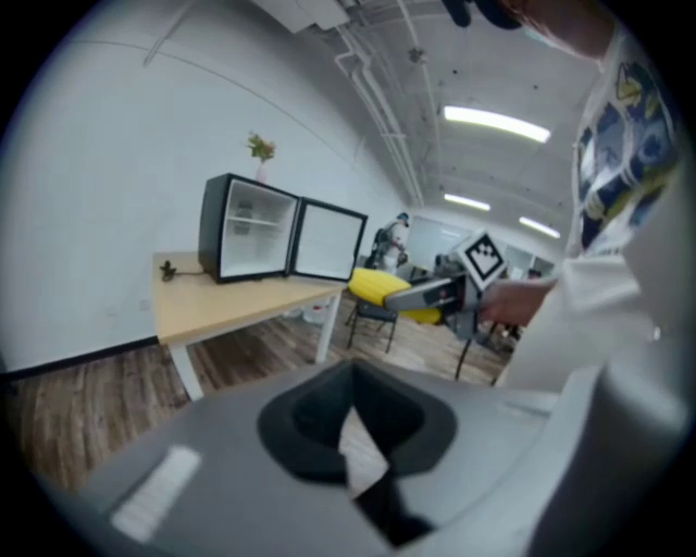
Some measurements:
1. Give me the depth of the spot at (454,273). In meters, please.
Around 0.212 m.
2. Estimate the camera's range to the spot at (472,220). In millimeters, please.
Roughly 4155 mm.
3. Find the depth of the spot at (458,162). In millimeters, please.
It's 3030 mm away.
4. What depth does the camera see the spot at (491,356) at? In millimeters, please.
1958 mm from the camera.
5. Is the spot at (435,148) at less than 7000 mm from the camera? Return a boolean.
True
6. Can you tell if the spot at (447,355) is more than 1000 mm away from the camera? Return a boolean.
True
